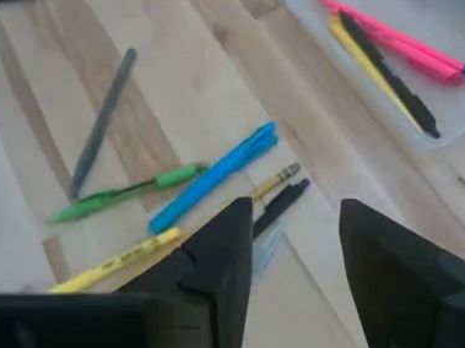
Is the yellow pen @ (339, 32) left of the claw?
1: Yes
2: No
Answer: 2: No
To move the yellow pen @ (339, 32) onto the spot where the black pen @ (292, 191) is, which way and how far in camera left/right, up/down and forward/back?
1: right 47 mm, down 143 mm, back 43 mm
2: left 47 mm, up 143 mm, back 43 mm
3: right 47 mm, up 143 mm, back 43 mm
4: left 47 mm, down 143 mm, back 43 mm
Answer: 4: left 47 mm, down 143 mm, back 43 mm
